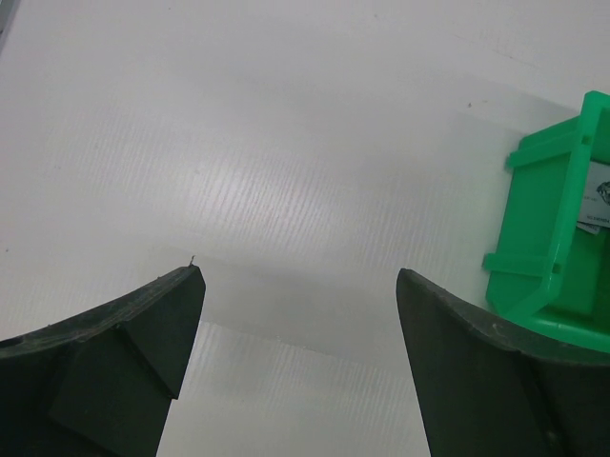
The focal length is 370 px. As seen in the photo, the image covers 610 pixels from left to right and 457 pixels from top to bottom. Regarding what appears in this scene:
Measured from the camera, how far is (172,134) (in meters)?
0.31

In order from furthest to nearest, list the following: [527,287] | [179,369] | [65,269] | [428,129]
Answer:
[428,129], [65,269], [527,287], [179,369]

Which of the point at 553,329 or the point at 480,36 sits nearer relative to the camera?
the point at 553,329

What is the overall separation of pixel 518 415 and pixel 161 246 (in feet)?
0.92

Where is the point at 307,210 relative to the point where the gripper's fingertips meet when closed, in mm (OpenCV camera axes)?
(9, -32, 163)

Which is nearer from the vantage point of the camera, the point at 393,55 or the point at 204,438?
the point at 204,438

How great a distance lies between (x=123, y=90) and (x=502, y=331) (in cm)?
32.1

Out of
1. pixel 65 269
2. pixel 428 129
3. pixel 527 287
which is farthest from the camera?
pixel 428 129

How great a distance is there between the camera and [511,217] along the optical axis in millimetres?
313

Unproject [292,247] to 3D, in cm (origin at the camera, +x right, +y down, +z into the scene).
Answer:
(-0.8, 1.4, 31.0)

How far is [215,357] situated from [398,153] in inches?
8.89

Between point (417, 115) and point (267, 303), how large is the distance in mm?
205

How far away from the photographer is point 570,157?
0.25m

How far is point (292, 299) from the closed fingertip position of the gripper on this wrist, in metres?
0.16

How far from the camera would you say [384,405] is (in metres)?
0.31

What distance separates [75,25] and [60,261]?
0.623 ft

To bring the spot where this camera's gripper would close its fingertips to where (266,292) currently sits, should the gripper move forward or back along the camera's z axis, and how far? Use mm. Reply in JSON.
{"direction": "forward", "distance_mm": 156}

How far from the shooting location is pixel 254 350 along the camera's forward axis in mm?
302

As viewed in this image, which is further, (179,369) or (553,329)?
(553,329)

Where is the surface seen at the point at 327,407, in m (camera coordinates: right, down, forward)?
(0.021, 0.144, 0.304)

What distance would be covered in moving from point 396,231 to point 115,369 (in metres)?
0.26

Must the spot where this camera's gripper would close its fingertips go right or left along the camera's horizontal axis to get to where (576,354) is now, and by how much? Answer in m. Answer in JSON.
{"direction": "right", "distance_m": 0.053}

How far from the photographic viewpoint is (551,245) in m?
0.25

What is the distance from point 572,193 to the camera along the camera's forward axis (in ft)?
0.81

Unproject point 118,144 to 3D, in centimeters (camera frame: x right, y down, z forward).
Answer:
(-14.6, -6.8, 30.2)

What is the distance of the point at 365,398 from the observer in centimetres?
30.7

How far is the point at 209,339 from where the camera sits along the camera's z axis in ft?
0.98
